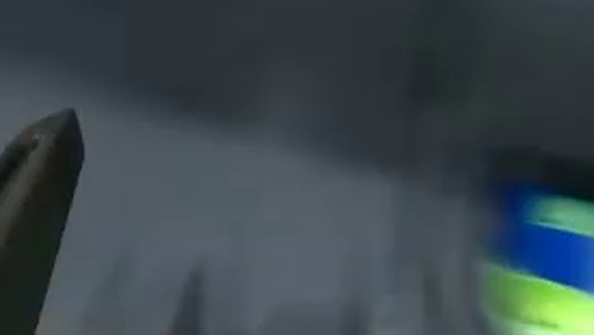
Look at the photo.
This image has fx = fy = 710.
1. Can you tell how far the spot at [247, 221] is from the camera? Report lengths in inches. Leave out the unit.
13.8
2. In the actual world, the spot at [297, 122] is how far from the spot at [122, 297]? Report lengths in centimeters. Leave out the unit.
13.2
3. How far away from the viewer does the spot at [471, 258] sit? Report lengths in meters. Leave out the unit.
0.348
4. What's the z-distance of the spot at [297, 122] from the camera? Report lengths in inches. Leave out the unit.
15.2
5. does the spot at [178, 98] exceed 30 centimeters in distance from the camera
yes
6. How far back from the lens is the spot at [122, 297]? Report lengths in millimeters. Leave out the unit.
324
